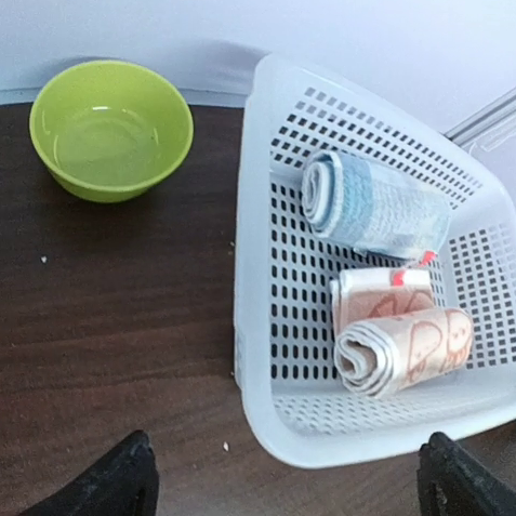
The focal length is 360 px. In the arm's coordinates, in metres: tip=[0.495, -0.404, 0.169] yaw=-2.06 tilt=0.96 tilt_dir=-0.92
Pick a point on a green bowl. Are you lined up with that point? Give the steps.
Green bowl: pixel (109, 123)
Where the gripper would land if lowered straight down: (166, 429)
Offset right in the image ~ -0.081 m
Offset up in the image ~ 0.208 m
Image right, in the arm's axes = (cos(yaw), sin(yaw)) = (cos(-2.06), sin(-2.06)) = (-0.470, -0.883)
Image up, in the arm's axes = (-sin(yaw), cos(yaw)) = (0.883, -0.470)
Move = offset right * image right + offset up * image up = -0.081 * (-0.470, -0.883) + 0.208 * (0.883, -0.470) = (0.222, -0.026) m
Target = tip + move = (0.495, -0.404) + (0.222, -0.026) = (0.717, -0.430) m
Length of the move = sqrt(0.222**2 + (-0.026)**2) = 0.224 m
Lined up (within 0.02 m)? 0.224 >= 0.02, so no
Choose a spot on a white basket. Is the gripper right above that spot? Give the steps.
White basket: pixel (302, 110)
Where the gripper would land if lowered straight down: (166, 429)
Offset right in the image ~ 0.056 m
Offset up in the image ~ 0.235 m
Image right, in the arm's axes = (cos(yaw), sin(yaw)) = (cos(-2.06), sin(-2.06)) = (-0.470, -0.883)
Image up, in the arm's axes = (-sin(yaw), cos(yaw)) = (0.883, -0.470)
Move = offset right * image right + offset up * image up = 0.056 * (-0.470, -0.883) + 0.235 * (0.883, -0.470) = (0.181, -0.160) m
Target = tip + move = (0.495, -0.404) + (0.181, -0.160) = (0.676, -0.564) m
Length of the move = sqrt(0.181**2 + (-0.160)**2) = 0.242 m
Lined up (within 0.02 m)? 0.242 >= 0.02, so no
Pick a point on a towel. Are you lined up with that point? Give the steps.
Towel: pixel (362, 204)
Where the gripper would land if lowered straight down: (166, 429)
Offset right in the image ~ 0.122 m
Offset up in the image ~ 0.175 m
Image right, in the arm's axes = (cos(yaw), sin(yaw)) = (cos(-2.06), sin(-2.06)) = (-0.470, -0.883)
Image up, in the arm's axes = (-sin(yaw), cos(yaw)) = (0.883, -0.470)
Move = offset right * image right + offset up * image up = 0.122 * (-0.470, -0.883) + 0.175 * (0.883, -0.470) = (0.097, -0.190) m
Target = tip + move = (0.495, -0.404) + (0.097, -0.190) = (0.592, -0.594) m
Length of the move = sqrt(0.097**2 + (-0.190)**2) = 0.213 m
Lined up (within 0.02 m)? 0.213 >= 0.02, so no
